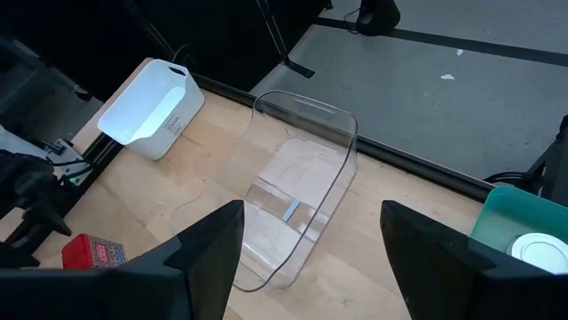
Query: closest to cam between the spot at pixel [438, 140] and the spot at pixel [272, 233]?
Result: The spot at pixel [272, 233]
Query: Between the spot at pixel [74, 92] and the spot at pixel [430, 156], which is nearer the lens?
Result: The spot at pixel [430, 156]
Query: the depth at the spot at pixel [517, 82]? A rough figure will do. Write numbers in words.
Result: One hundred thirty centimetres
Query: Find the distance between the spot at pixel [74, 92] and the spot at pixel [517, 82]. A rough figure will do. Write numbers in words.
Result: Three hundred twenty-eight centimetres
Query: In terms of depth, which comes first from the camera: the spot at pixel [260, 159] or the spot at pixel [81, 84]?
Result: The spot at pixel [260, 159]
